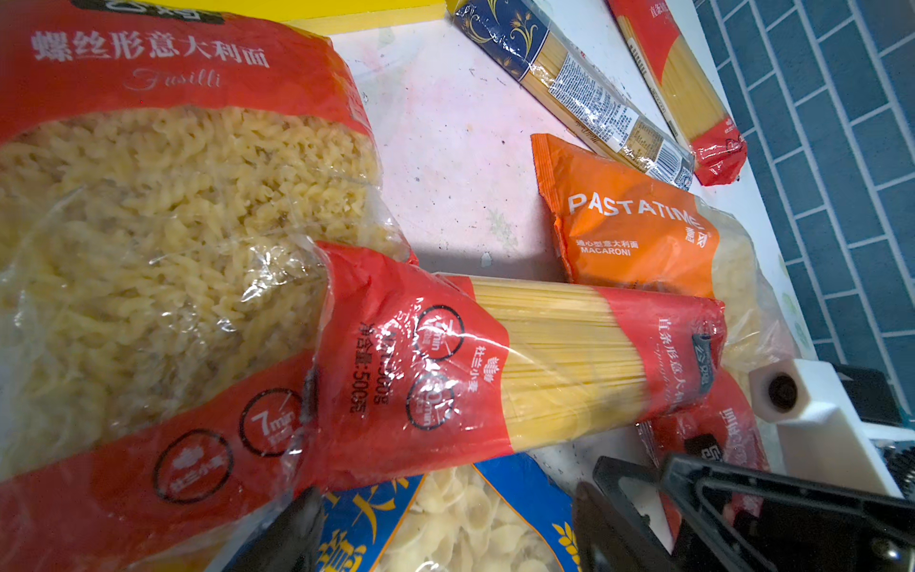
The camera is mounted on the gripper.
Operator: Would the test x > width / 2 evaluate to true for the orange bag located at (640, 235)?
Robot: Yes
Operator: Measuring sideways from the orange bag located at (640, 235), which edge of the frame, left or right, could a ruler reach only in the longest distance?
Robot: Left
